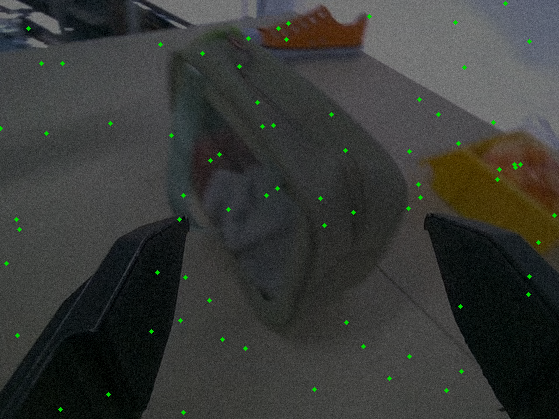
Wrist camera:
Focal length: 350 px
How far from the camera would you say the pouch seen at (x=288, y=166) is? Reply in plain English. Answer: Around 20.1 centimeters.
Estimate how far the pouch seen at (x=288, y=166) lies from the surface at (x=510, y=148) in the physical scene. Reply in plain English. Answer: It's about 37.8 centimeters.
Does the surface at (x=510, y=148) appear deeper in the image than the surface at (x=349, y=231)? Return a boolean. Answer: True
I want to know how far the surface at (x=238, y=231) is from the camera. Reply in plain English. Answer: That's 29.5 centimeters.
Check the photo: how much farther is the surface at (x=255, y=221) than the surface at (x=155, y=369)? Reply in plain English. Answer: The surface at (x=255, y=221) sits 20.2 centimeters further back.
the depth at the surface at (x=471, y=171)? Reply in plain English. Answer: Depth: 41.1 centimeters.
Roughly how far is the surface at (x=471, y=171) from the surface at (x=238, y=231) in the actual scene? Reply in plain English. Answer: Around 30.0 centimeters, point to point.
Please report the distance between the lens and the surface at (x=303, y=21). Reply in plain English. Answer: Estimated at 61.2 centimeters.
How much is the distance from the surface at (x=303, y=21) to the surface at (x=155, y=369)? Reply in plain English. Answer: Close to 65.7 centimeters.
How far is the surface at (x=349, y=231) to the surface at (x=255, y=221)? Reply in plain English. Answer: My estimate is 8.4 centimeters.
